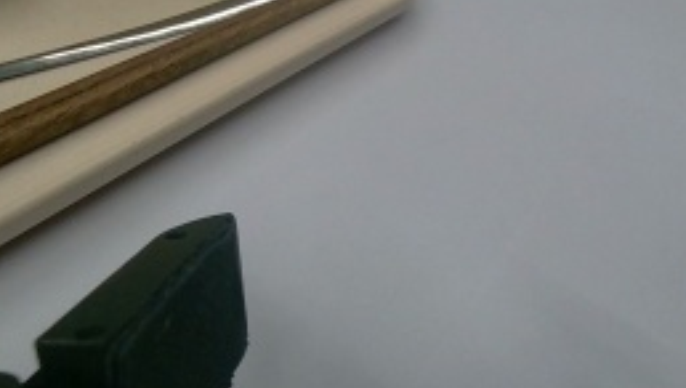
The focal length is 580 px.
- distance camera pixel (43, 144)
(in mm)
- Approximately 162 mm
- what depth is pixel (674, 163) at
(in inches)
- Approximately 7.3 in
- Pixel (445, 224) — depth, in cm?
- Approximately 15.9 cm
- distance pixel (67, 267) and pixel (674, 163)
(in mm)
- Approximately 184 mm
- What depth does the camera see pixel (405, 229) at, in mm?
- Approximately 157 mm
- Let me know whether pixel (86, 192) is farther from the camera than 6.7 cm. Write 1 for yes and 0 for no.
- 1
